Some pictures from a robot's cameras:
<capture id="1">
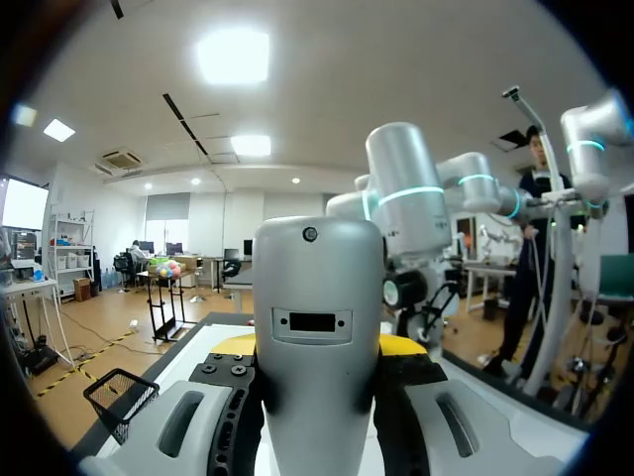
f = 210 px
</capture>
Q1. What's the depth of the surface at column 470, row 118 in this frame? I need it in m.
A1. 1.80 m

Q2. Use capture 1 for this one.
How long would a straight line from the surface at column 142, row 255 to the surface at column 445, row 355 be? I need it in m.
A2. 5.42 m

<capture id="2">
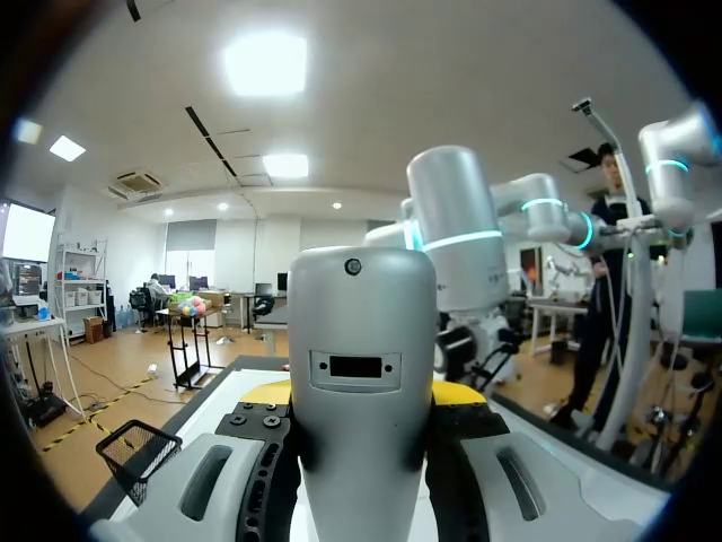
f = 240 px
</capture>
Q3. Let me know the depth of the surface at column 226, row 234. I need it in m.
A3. 4.51 m

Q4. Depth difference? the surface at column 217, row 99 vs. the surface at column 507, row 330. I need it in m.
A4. 1.14 m

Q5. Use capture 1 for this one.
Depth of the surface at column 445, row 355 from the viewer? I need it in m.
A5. 0.37 m

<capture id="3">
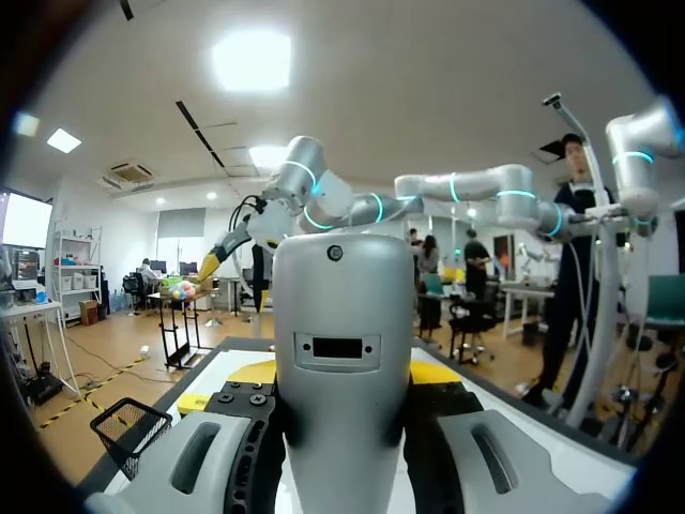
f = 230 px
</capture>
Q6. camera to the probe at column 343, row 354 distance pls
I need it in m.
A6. 0.07 m

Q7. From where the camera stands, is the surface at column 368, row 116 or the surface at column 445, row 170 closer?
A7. the surface at column 368, row 116

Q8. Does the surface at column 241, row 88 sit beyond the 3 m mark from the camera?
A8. no

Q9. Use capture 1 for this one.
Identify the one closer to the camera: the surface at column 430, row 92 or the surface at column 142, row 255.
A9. the surface at column 430, row 92

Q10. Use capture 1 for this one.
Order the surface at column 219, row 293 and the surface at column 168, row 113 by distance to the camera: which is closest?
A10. the surface at column 168, row 113

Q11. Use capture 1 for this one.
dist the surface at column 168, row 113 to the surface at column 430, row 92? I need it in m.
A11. 3.01 m

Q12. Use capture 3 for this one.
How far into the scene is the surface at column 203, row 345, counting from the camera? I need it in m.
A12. 2.31 m

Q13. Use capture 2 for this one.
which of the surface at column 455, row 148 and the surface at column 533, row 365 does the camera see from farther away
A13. the surface at column 533, row 365

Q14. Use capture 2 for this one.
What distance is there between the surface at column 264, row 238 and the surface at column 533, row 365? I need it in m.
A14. 5.19 m

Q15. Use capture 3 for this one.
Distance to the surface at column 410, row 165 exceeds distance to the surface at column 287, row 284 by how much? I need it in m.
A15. 3.17 m

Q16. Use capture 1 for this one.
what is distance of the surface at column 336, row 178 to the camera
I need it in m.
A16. 4.45 m

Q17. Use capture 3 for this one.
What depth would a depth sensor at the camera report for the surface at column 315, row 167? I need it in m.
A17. 0.45 m

